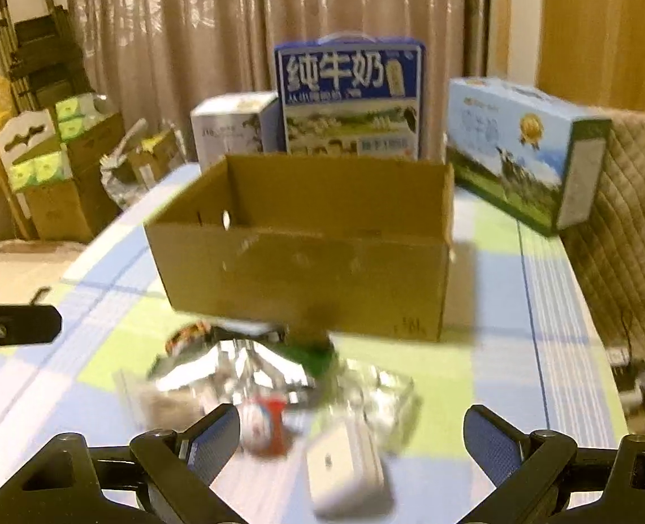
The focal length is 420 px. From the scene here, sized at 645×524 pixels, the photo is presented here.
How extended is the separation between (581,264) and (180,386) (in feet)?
2.53

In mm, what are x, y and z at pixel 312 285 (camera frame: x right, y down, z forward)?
(-10, 24, 437)

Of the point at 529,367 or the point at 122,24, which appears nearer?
the point at 529,367

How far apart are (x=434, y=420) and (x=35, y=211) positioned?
149.7 centimetres

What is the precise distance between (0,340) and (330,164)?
0.49 m

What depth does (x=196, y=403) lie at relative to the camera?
0.35m

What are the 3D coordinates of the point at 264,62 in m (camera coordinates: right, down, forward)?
(-0.239, -0.804, 1.559)

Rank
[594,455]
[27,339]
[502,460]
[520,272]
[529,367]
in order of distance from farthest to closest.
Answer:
[520,272]
[529,367]
[27,339]
[502,460]
[594,455]

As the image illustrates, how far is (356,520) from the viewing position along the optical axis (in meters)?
0.29

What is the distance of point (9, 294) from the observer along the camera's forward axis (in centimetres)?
109.3

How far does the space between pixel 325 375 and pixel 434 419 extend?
117 mm

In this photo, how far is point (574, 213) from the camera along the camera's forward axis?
600mm

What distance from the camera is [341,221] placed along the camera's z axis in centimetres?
63.1

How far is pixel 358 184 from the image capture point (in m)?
0.59

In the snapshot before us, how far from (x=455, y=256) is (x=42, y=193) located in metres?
1.35

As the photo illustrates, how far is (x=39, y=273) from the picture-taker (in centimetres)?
116.5

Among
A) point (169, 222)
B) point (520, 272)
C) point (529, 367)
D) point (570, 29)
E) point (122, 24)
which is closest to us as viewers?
point (529, 367)

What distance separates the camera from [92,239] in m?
1.32

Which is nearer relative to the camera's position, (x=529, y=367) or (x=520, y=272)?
(x=529, y=367)

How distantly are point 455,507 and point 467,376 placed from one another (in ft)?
0.49

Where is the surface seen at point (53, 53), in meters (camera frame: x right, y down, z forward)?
(-1.329, -1.063, 1.592)

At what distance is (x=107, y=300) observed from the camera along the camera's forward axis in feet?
1.83

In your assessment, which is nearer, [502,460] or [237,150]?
[502,460]
